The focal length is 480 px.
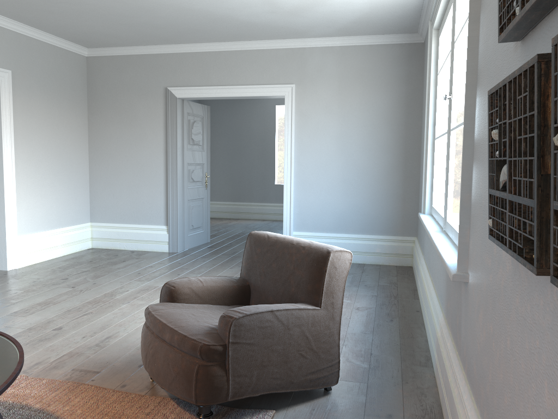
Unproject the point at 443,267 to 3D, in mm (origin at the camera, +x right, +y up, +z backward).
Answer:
(1014, -377, -2982)

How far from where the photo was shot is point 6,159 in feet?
17.4

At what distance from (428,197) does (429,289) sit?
3.61ft

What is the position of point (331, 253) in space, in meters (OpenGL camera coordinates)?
(0.27, -0.24, -2.48)

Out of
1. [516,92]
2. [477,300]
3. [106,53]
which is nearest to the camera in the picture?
[516,92]

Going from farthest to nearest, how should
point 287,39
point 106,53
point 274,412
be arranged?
point 106,53, point 287,39, point 274,412

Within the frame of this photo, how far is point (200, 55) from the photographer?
247 inches

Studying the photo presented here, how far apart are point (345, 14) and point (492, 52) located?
3.51 m

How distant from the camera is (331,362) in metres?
2.53

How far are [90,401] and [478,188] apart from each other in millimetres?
2113

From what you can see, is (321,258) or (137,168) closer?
(321,258)

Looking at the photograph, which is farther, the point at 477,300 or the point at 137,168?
the point at 137,168

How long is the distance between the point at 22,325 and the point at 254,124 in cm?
736

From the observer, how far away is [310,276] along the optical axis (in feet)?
8.27

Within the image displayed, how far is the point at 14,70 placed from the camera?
5.40 m

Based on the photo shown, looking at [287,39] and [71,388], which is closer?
[71,388]

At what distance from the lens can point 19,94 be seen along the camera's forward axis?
18.0 ft

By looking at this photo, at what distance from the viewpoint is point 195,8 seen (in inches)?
188

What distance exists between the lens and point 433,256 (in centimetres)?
365

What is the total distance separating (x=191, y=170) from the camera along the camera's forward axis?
269 inches

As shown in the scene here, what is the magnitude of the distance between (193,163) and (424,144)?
351 centimetres

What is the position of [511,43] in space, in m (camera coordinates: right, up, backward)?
(0.68, 0.48, -1.42)

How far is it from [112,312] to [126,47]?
394cm
